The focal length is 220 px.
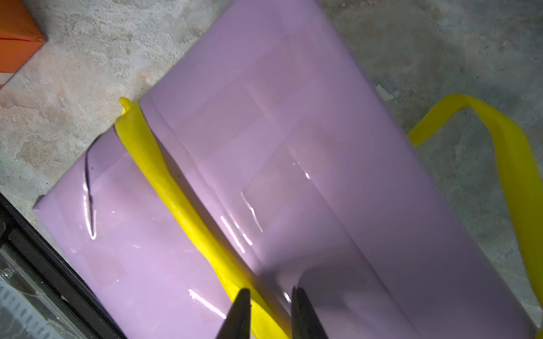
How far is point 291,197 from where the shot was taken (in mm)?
90

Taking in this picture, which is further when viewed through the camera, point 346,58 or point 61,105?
point 61,105

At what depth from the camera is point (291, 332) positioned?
88 mm

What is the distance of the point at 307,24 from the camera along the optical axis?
0.082 m

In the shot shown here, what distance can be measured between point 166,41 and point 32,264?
0.328 m

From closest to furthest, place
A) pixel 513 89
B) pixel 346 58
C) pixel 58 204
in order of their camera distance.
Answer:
1. pixel 346 58
2. pixel 58 204
3. pixel 513 89

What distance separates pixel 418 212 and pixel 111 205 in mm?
132

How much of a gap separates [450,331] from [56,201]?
184mm

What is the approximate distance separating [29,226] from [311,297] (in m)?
0.375

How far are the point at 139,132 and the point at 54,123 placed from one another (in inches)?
9.89

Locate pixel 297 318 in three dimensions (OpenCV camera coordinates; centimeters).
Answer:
(0.9, 4.8, 7.6)

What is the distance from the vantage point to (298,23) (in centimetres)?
8.3

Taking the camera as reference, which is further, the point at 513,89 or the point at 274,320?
the point at 513,89

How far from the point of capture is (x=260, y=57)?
8.5 centimetres

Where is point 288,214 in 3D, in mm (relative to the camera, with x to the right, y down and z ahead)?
(7, 17, 90)

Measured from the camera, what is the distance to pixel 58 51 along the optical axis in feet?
0.759

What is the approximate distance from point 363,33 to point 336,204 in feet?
0.561

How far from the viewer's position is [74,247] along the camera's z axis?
106mm

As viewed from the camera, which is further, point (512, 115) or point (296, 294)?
point (512, 115)

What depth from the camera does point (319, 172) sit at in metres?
0.088

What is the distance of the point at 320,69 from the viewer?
8.4cm

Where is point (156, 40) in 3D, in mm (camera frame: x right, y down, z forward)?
(-113, -119, 217)

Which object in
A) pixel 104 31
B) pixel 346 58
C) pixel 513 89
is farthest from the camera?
pixel 104 31
